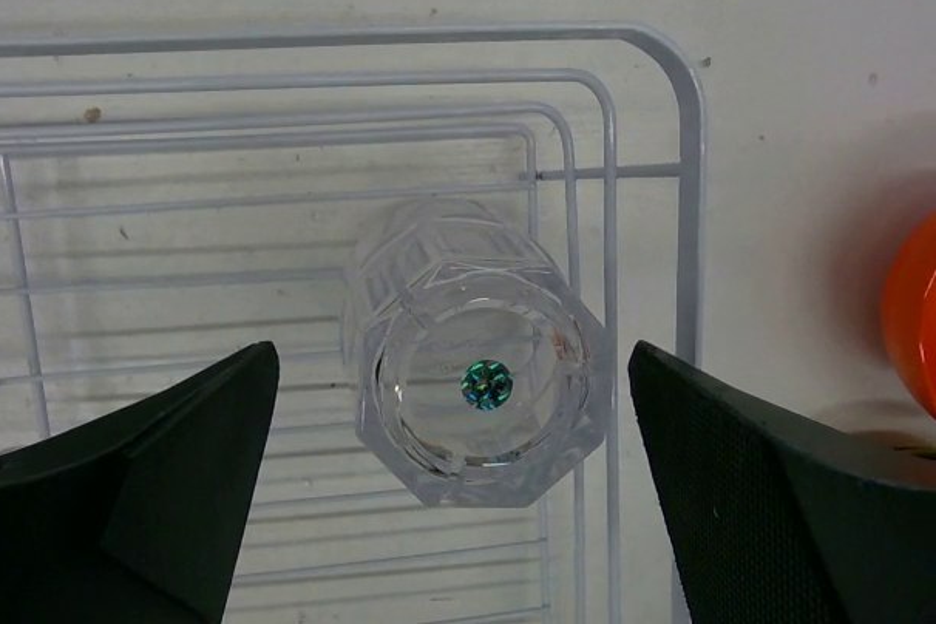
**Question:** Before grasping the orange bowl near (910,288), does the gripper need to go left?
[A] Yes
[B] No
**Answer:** [B]

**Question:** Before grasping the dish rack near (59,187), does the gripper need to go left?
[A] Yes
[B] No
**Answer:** [A]

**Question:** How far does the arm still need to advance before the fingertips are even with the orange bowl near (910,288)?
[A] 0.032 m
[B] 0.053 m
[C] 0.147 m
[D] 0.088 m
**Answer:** [B]

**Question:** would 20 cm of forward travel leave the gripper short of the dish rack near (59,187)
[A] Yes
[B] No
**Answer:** [B]

